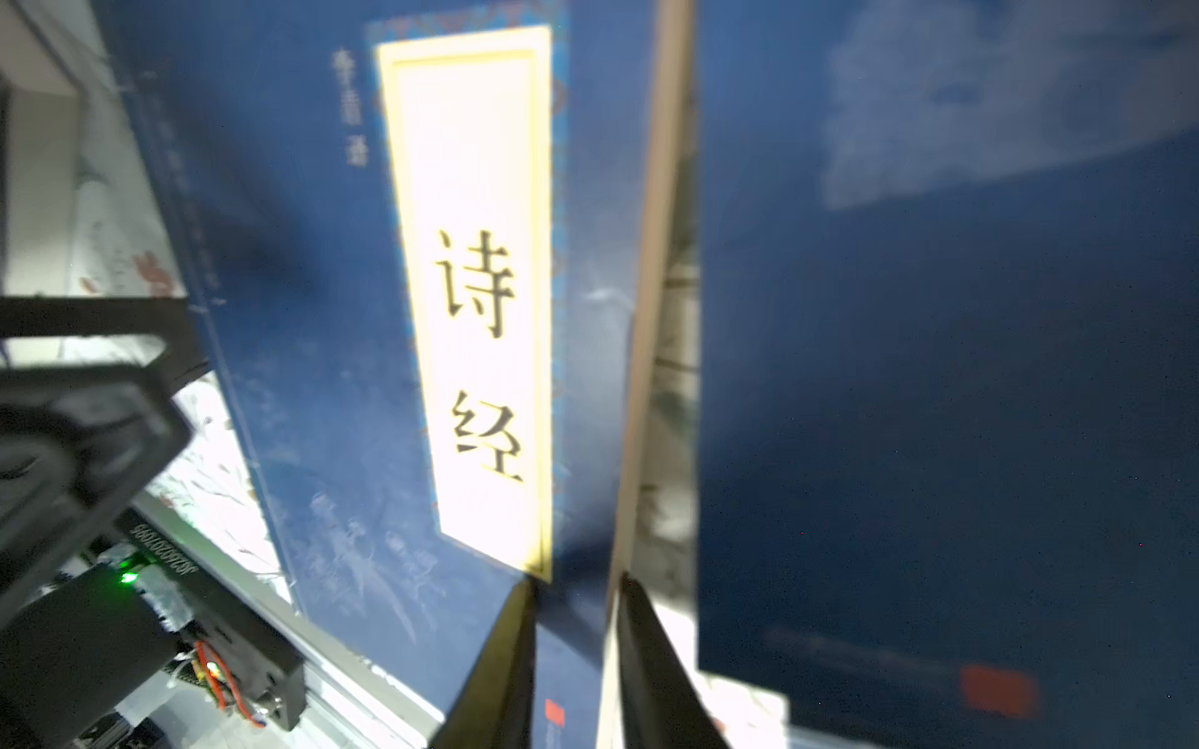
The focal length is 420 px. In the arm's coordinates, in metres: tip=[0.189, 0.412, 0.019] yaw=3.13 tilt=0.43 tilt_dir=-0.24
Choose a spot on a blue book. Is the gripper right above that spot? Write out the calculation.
Blue book: pixel (951, 157)
Where the gripper would land: (585, 607)
Error right in the picture ≈ 0.044 m
Error up in the picture ≈ 0.086 m
Picture right, in the arm's axes = (cos(yaw), sin(yaw)) = (cos(3.13), sin(3.13)) = (-1.000, 0.012)
Picture up, in the arm's axes = (-sin(yaw), cos(yaw)) = (-0.012, -1.000)
Move = error right × picture right + error up × picture up = 0.044 × (-1.000, 0.012) + 0.086 × (-0.012, -1.000) = (-0.045, -0.085) m
New position = tip + move = (0.189, 0.412) + (-0.045, -0.085) = (0.144, 0.327) m
Length of the move = √((-0.045)² + (-0.085)²) = 0.096 m
Lined up (within 0.02 m)? 0.096 ≥ 0.02, so no
